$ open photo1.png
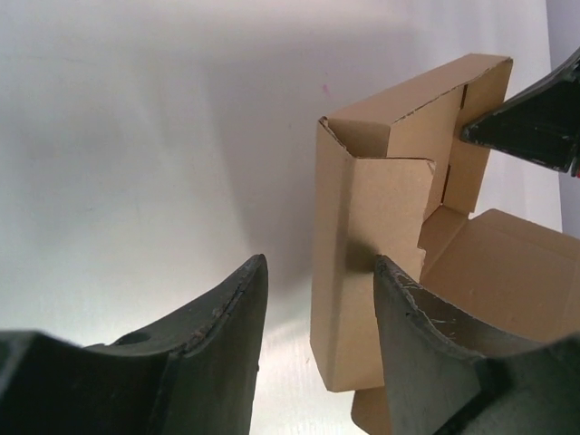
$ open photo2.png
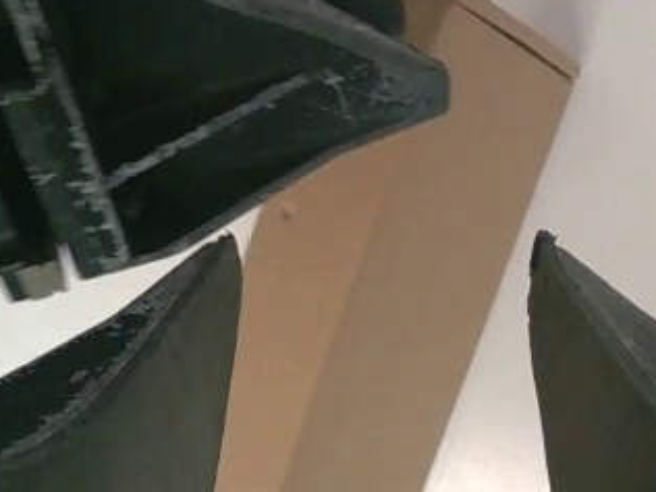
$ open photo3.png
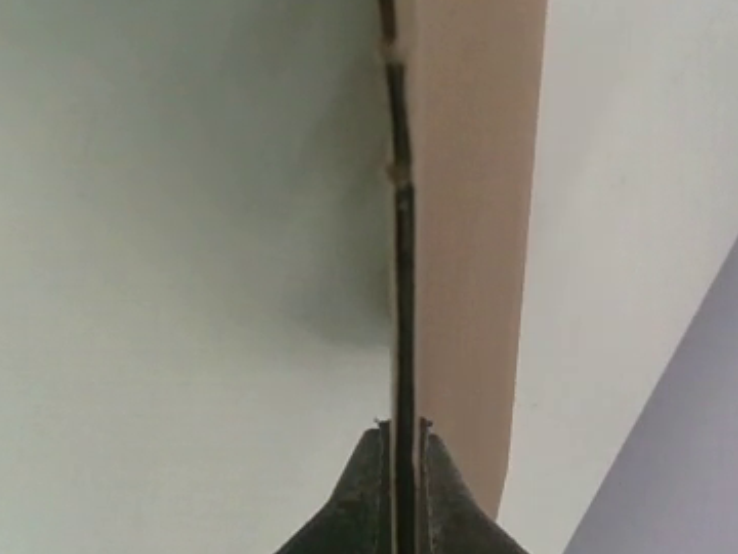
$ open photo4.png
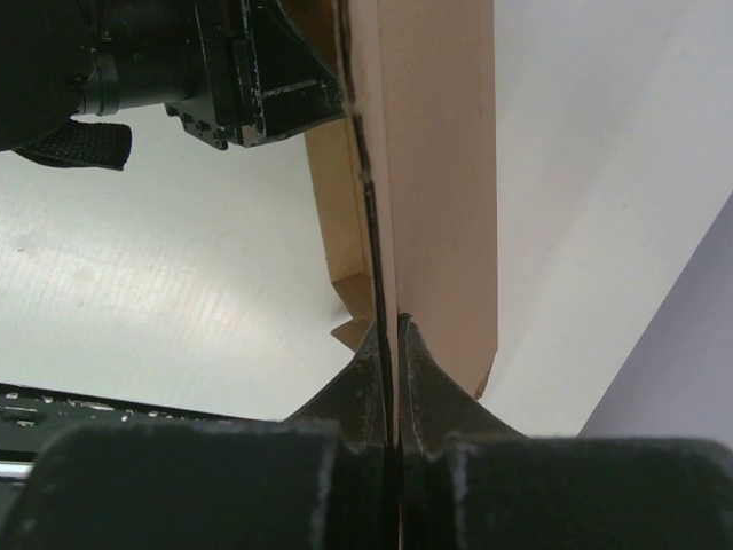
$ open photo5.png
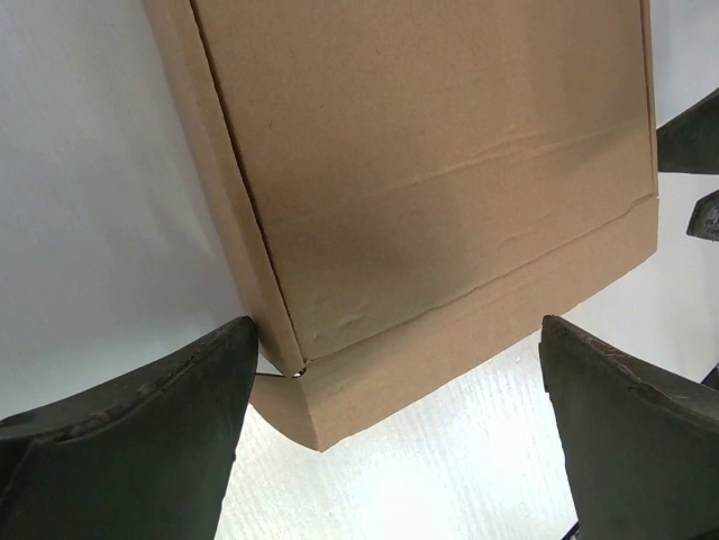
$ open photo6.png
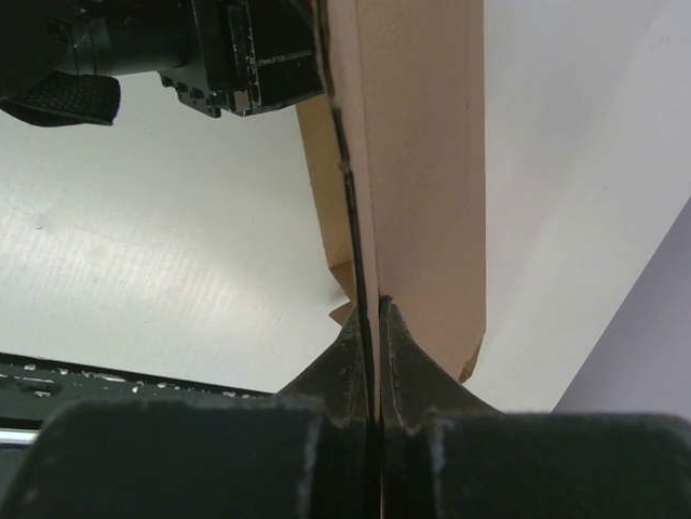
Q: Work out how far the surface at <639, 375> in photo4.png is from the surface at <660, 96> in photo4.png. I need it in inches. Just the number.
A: 14.2
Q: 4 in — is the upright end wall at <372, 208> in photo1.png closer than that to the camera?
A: nope
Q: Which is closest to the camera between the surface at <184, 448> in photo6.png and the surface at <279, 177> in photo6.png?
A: surface at <184, 448> in photo6.png
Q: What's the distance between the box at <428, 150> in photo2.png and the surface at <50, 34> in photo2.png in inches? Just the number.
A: 4.9
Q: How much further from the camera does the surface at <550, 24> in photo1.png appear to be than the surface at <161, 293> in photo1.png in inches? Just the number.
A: 18.5
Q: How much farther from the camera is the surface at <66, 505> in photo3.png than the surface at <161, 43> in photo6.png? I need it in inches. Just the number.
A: 4.0
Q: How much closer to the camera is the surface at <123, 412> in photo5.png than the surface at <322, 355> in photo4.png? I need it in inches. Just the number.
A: 12.2
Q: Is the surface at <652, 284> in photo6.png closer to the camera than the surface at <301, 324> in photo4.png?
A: nope
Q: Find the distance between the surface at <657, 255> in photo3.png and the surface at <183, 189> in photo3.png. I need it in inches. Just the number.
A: 15.9
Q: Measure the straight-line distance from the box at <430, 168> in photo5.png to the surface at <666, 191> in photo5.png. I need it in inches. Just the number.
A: 8.6
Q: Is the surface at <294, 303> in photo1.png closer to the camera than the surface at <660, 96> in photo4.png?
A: yep
